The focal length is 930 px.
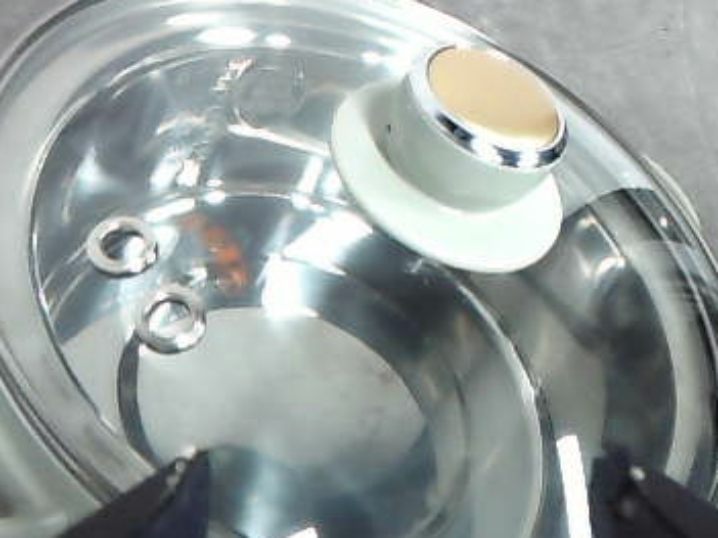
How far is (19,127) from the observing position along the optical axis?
0.833 ft

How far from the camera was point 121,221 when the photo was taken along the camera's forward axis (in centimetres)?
29.8

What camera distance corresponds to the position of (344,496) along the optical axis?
0.345m

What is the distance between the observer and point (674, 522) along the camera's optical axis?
88 millimetres

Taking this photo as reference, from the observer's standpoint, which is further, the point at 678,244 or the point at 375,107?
the point at 678,244

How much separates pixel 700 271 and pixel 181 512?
0.863 feet

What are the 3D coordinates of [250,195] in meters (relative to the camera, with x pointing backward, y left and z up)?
(-0.347, 0.040, 0.027)

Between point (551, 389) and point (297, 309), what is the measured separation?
10.7 centimetres

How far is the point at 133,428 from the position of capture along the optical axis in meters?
0.330

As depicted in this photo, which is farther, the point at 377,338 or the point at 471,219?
the point at 377,338

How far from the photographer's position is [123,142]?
0.966 feet

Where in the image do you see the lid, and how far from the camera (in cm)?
[346,289], 38.0 cm

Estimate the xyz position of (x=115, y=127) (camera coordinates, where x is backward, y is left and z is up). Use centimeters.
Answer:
(-29.0, 7.4, 4.3)

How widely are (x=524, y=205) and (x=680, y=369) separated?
0.093 m

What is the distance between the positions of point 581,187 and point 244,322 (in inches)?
5.55

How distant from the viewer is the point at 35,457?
207 millimetres

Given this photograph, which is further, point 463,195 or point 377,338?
point 377,338

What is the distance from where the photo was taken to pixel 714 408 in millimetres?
285
